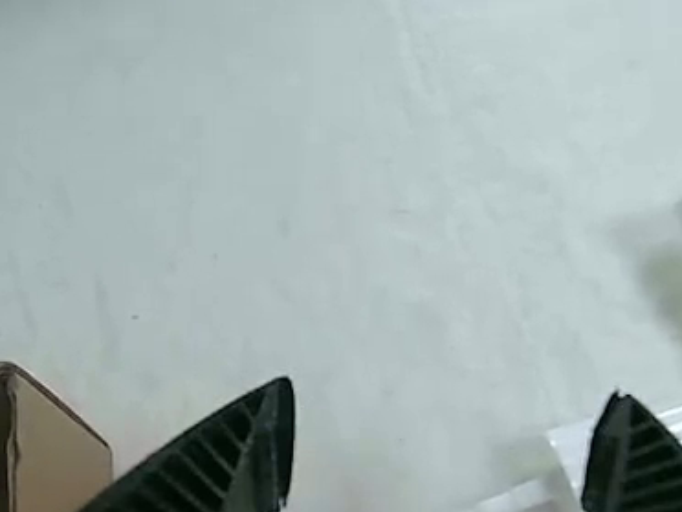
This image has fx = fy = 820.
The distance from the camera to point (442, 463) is 8.0 inches.
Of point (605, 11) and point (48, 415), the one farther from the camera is point (605, 11).
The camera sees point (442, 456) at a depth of 8.0 inches.
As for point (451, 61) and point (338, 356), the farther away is point (451, 61).
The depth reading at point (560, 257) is 9.1 inches.
